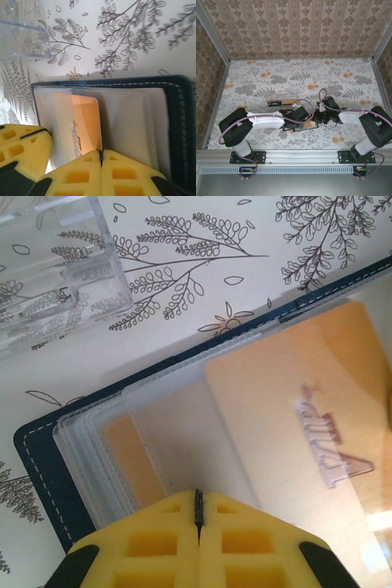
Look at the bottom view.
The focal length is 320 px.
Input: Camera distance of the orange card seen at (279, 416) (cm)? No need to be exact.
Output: 10cm
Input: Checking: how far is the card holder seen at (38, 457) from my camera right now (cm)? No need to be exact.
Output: 10cm
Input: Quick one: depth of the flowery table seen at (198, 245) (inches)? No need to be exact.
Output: 4in
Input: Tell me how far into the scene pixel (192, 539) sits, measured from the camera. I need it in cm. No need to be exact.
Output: 7cm
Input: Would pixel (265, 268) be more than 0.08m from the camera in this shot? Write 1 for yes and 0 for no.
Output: 1
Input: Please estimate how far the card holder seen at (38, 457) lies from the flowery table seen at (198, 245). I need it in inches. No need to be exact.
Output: 3in
